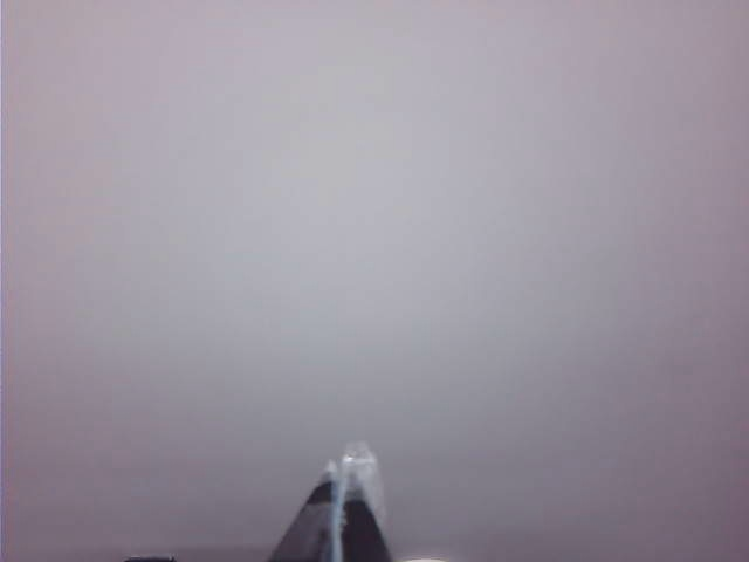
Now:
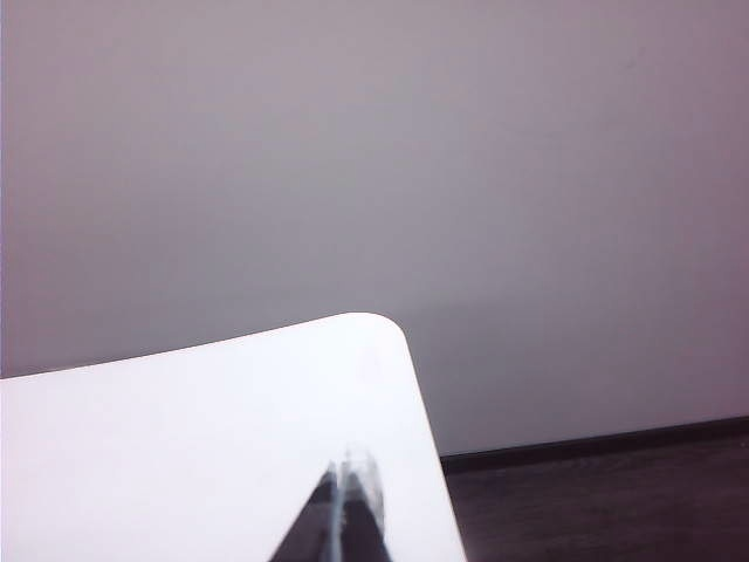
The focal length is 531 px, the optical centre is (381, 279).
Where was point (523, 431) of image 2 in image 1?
out of view
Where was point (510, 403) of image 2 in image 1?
out of view
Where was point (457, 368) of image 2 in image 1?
out of view
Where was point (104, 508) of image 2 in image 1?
out of view
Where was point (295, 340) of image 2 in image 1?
out of view
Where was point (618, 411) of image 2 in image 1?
out of view
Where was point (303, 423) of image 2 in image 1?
out of view
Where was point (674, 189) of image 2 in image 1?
out of view
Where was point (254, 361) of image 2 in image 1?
out of view
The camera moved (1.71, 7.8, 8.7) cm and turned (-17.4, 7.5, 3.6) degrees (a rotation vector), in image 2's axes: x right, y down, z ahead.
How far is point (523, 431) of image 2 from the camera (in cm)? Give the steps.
In image 1: out of view, so can't triangulate
Depth ≈ 106.7 cm
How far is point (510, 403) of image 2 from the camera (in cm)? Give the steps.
In image 1: out of view, so can't triangulate
Depth ≈ 102.0 cm
